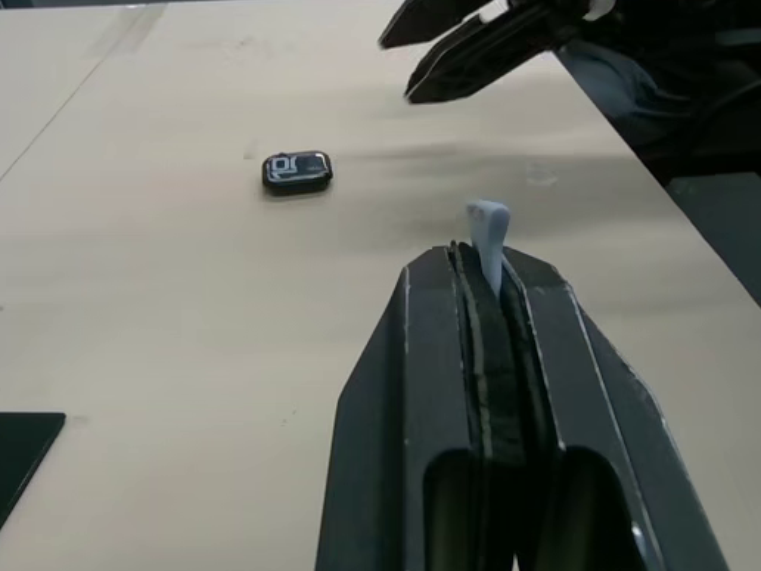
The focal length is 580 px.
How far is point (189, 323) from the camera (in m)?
0.253
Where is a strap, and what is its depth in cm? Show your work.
Position in the image: (488, 236)
Edges: (488, 201), (488, 284)
Size in the image = 284 - 201 = 83 px
Actual size ≈ 1.1 cm
Depth = focal length × actual size / size in the image = 580 × 1.1 / 83 = 7.7 cm
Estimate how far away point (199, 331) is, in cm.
25.0
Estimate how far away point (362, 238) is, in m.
0.301
